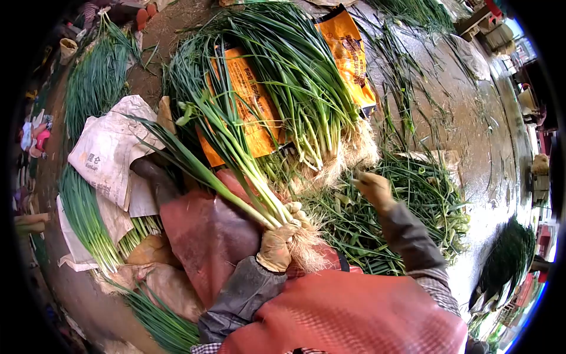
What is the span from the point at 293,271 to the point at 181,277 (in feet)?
1.778

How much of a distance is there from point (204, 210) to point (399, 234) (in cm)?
45.5

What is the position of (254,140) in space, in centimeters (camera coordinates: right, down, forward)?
(-10.4, -11.7, 55.6)

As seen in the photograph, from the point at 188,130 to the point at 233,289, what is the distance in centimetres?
55.1

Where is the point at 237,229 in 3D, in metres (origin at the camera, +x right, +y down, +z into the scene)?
(-0.103, 0.105, 0.355)

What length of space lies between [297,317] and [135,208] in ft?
2.698

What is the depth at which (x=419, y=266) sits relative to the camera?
282mm

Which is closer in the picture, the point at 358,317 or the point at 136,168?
the point at 358,317

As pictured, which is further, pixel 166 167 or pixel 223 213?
pixel 166 167

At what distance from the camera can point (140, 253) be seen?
1.849ft

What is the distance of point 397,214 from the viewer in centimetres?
37.0

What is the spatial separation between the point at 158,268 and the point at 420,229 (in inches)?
37.70

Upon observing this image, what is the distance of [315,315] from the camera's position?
0.219 meters

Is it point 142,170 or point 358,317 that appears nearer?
point 358,317

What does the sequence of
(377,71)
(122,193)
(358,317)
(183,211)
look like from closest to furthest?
(358,317), (183,211), (122,193), (377,71)

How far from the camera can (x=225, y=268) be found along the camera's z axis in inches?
13.65

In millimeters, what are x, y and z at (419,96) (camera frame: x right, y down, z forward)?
(789, -489, 794)

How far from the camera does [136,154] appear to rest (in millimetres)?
522

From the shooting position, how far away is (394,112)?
776 mm

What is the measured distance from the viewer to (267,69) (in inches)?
20.87

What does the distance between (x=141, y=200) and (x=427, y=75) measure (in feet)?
5.937

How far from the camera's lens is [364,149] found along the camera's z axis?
609 millimetres

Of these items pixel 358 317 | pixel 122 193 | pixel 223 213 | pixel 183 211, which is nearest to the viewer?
pixel 358 317
